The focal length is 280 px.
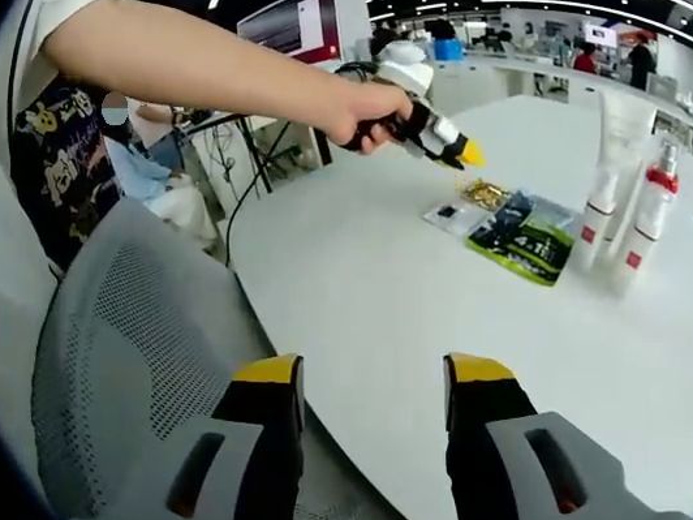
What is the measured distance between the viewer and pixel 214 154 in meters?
1.559

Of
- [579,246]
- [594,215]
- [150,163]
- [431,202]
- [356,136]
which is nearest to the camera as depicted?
[594,215]

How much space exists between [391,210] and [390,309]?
169 mm

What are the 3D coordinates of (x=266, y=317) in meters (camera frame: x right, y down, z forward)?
(-0.087, 0.062, 0.285)

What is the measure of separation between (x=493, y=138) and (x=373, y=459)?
2.032 ft

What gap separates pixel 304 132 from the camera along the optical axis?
6.450 ft

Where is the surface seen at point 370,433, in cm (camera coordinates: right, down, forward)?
(1.4, 12.9, 17.5)

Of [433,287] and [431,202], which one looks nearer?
[433,287]

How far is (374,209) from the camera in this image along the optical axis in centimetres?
38.9

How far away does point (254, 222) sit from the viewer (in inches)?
17.45

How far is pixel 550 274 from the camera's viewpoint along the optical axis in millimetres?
227

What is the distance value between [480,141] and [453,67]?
2.486 metres

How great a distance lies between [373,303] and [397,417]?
0.384ft

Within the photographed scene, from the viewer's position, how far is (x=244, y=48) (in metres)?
0.178

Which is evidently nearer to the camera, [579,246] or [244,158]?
[579,246]

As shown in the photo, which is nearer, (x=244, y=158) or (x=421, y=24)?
(x=244, y=158)

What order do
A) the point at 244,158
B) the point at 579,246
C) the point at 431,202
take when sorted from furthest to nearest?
the point at 244,158, the point at 431,202, the point at 579,246

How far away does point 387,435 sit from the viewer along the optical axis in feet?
0.559

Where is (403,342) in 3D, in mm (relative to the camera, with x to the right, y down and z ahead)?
(48, 72, 228)

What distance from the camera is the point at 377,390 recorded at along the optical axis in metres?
0.201

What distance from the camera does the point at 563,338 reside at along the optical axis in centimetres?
17.8

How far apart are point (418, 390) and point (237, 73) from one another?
0.984ft

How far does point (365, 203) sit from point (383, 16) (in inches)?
212.16
